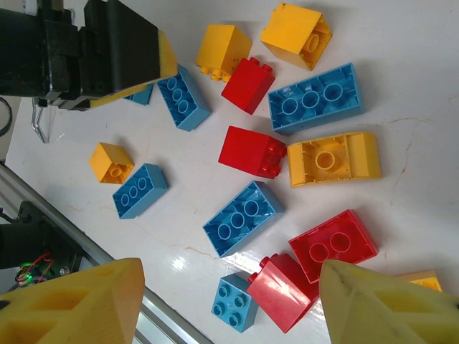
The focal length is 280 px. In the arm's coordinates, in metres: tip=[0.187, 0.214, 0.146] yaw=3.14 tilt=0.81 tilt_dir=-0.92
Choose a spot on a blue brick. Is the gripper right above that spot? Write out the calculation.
Blue brick: pixel (325, 98)
Where the gripper would land: (323, 243)
Gap right in the picture ~ 0.008 m
Gap up in the picture ~ 0.100 m
Picture right, in the arm's axes = (cos(yaw), sin(yaw)) = (cos(3.14), sin(3.14)) = (-1.000, 0.002)
Picture up, in the arm's axes = (-sin(yaw), cos(yaw)) = (-0.002, -1.000)
Move = gap right * picture right + gap up * picture up = 0.008 * (-1.000, 0.002) + 0.100 * (-0.002, -1.000) = (-0.008, -0.100) m
New position = tip + move = (0.187, 0.214) + (-0.008, -0.100) = (0.179, 0.114) m
Length of the move = sqrt((-0.008)**2 + (-0.100)**2) = 0.100 m
Lined up (within 0.02 m)? 0.100 >= 0.02, so no
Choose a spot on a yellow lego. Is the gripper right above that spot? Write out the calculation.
Yellow lego: pixel (297, 35)
Where the gripper would land: (323, 243)
Gap right in the picture ~ -0.008 m
Gap up in the picture ~ 0.148 m
Picture right, in the arm's axes = (cos(yaw), sin(yaw)) = (cos(3.14), sin(3.14)) = (-1.000, 0.002)
Picture up, in the arm's axes = (-sin(yaw), cos(yaw)) = (-0.002, -1.000)
Move = gap right * picture right + gap up * picture up = -0.008 * (-1.000, 0.002) + 0.148 * (-0.002, -1.000) = (0.008, -0.148) m
New position = tip + move = (0.187, 0.214) + (0.008, -0.148) = (0.195, 0.066) m
Length of the move = sqrt(0.008**2 + (-0.148)**2) = 0.148 m
Lined up (within 0.02 m)? 0.148 >= 0.02, so no
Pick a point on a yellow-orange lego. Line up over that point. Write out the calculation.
Yellow-orange lego: pixel (225, 46)
Where the gripper would land: (323, 243)
Gap right in the picture ~ -0.071 m
Gap up in the picture ~ 0.162 m
Picture right, in the arm's axes = (cos(yaw), sin(yaw)) = (cos(3.14), sin(3.14)) = (-1.000, 0.002)
Picture up, in the arm's axes = (-sin(yaw), cos(yaw)) = (-0.002, -1.000)
Move = gap right * picture right + gap up * picture up = -0.071 * (-1.000, 0.002) + 0.162 * (-0.002, -1.000) = (0.071, -0.162) m
New position = tip + move = (0.187, 0.214) + (0.071, -0.162) = (0.258, 0.052) m
Length of the move = sqrt(0.071**2 + (-0.162)**2) = 0.177 m
Lined up to begin with (within 0.02 m)? 0.177 >= 0.02, so no
